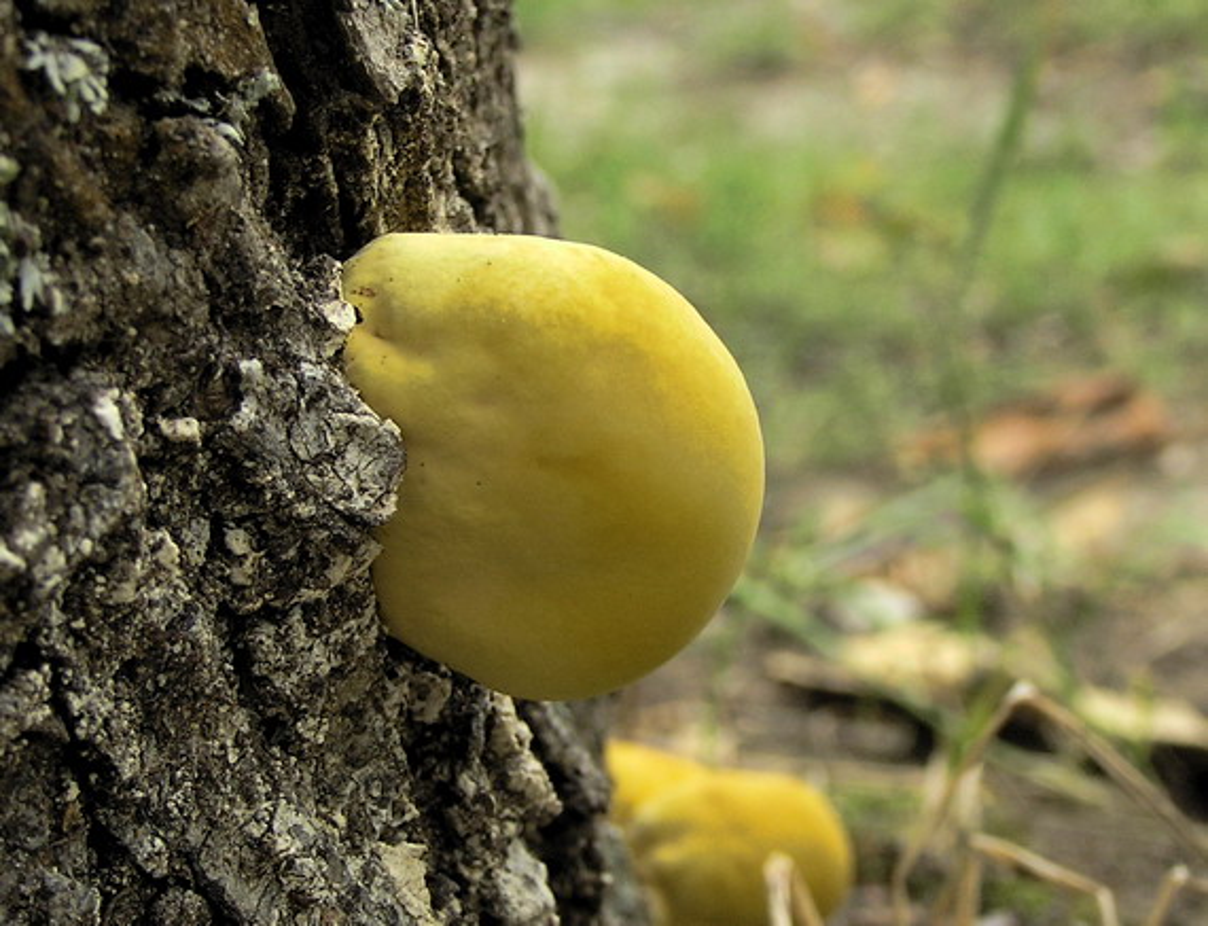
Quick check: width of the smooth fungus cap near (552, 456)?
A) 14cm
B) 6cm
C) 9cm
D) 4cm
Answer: B)
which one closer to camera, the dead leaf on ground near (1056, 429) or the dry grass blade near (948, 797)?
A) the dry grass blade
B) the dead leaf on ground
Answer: A)
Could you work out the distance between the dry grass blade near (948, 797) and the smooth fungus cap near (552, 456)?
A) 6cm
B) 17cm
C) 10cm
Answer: B)
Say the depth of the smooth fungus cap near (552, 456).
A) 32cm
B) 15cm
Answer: A)
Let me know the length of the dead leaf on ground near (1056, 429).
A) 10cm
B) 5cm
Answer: A)
